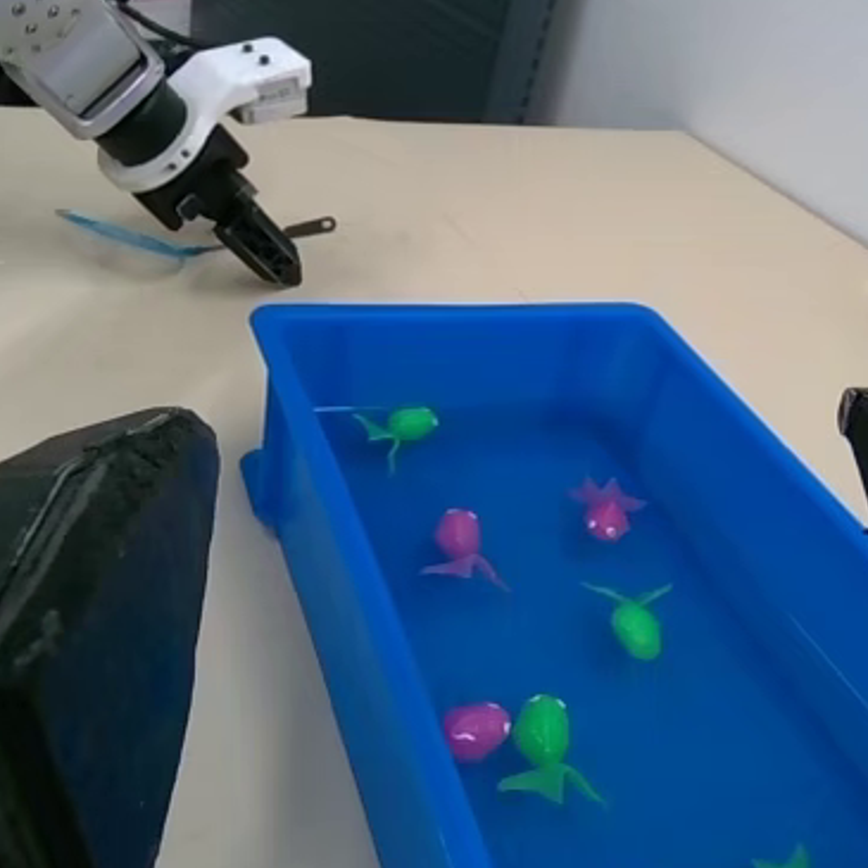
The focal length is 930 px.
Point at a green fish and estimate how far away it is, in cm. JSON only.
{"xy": [538, 733], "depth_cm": 28.7}
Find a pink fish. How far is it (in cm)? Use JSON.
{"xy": [607, 521], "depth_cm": 38.4}
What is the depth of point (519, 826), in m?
0.27
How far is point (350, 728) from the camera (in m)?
0.27
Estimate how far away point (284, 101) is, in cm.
47.9
